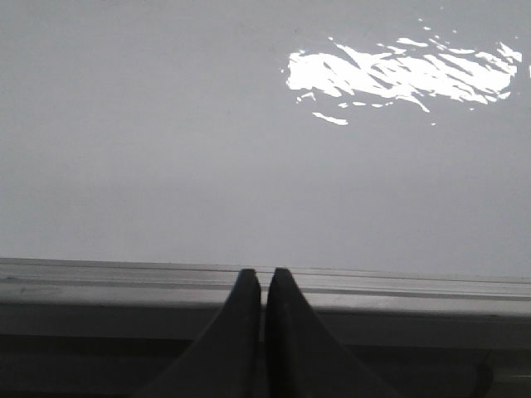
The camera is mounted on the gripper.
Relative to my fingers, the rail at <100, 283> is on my left.
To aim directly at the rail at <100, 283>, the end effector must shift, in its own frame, down.
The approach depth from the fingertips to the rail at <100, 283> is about 53 mm.
